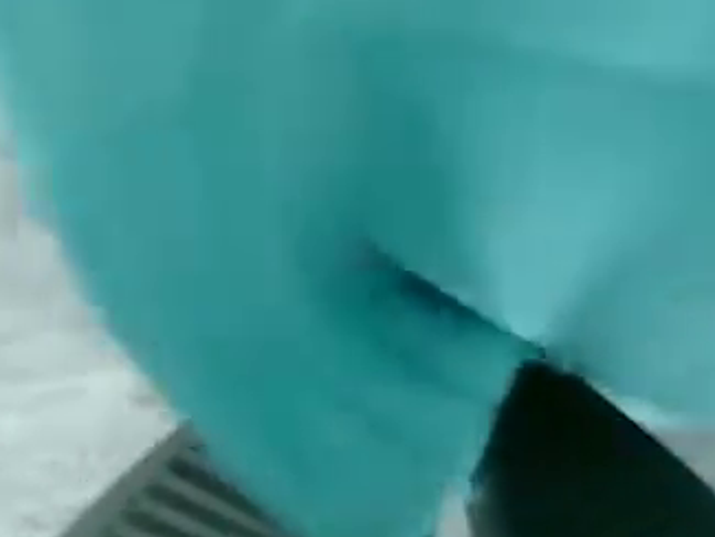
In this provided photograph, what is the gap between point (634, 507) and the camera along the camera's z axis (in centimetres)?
9.3

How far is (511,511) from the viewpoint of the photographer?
0.311 feet

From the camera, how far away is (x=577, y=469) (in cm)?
9.9

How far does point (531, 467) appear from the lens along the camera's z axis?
10.0cm
